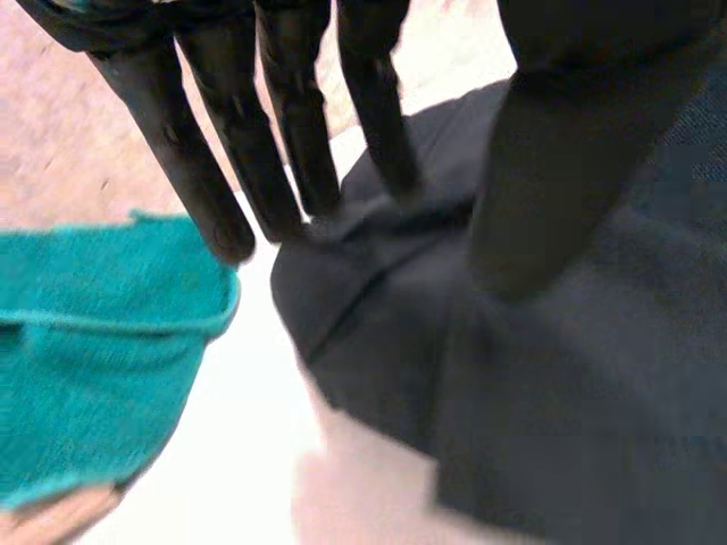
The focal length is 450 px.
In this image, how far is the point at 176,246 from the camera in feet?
1.192

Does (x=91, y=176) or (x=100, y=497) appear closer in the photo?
(x=100, y=497)

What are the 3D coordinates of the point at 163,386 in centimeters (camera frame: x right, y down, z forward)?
(-13.6, 7.4, 29.9)

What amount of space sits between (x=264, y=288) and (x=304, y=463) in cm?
19.3

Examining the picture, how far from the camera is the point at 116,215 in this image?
0.617 meters

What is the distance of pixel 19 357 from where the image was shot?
0.270m

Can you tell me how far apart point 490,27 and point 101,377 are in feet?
2.763

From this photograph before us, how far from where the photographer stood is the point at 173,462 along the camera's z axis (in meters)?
0.258

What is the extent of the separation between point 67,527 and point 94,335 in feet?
0.378

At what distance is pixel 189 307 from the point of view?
1.119ft

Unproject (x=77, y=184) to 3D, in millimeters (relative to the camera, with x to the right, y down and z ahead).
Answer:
(-378, -121, 583)

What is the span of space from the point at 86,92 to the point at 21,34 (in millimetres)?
80

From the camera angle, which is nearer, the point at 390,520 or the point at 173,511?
the point at 390,520

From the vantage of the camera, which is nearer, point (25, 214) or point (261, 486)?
point (261, 486)

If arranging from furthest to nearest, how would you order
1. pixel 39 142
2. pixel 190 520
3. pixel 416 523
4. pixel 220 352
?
pixel 39 142, pixel 220 352, pixel 190 520, pixel 416 523

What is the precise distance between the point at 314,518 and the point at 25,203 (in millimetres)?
584

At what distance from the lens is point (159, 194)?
0.636 metres

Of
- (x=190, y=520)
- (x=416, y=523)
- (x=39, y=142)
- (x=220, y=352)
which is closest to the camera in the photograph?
(x=416, y=523)

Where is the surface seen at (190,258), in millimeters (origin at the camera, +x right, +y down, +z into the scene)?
(-143, -15, 364)

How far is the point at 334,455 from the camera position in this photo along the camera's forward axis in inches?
8.77

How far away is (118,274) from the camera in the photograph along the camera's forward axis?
0.336 metres

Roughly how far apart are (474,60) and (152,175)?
0.589 metres

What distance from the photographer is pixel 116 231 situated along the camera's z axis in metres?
0.367
